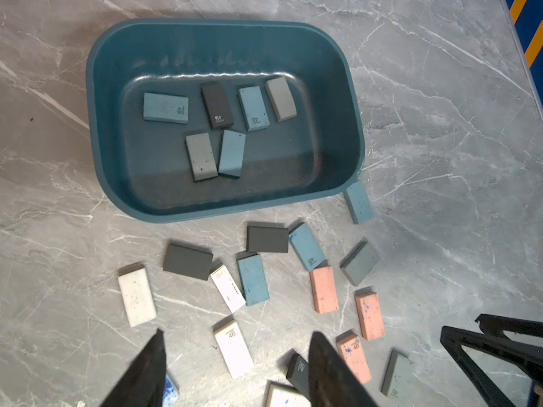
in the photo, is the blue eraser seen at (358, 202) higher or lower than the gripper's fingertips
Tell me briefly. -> In the photo, the blue eraser seen at (358, 202) appears higher than the gripper's fingertips.
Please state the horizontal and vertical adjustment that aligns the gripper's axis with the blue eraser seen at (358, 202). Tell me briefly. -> Move the gripper 0.141 m right and 0.070 m down.
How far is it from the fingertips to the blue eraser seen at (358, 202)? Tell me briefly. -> Estimated at 0.274 m.
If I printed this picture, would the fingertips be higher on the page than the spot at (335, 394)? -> Yes.
